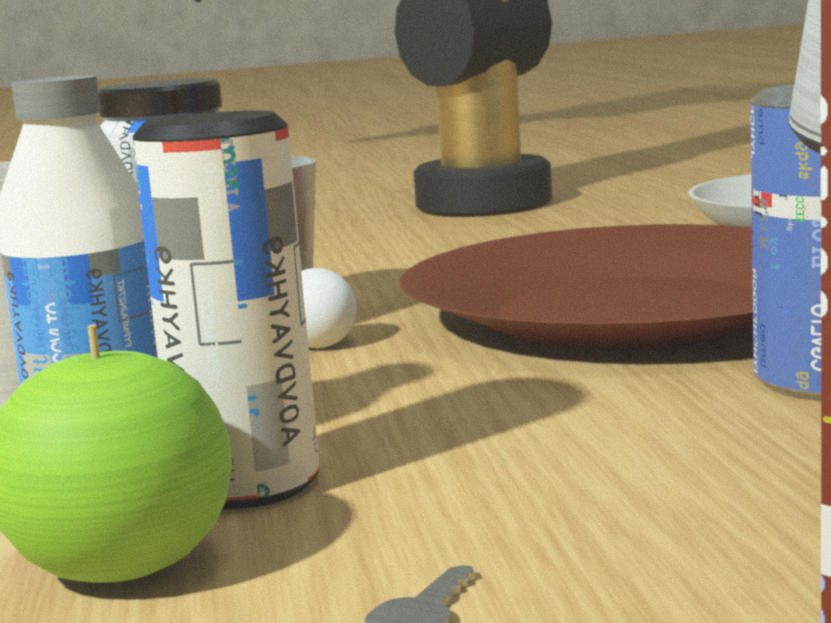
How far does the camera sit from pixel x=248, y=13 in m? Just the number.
3.533
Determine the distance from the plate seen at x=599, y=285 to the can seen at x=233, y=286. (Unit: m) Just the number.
0.346
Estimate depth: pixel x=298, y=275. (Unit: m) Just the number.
0.470
